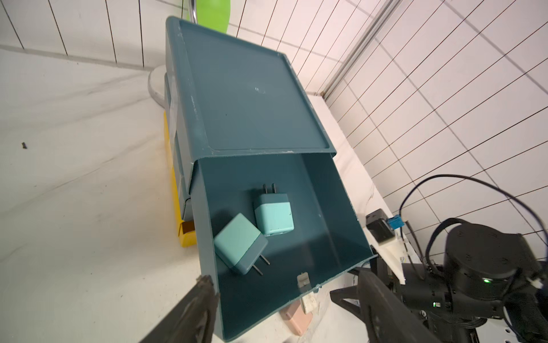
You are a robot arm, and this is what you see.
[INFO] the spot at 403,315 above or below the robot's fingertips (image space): Below.
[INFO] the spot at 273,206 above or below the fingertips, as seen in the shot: Above.
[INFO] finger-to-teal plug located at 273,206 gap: 132 millimetres.
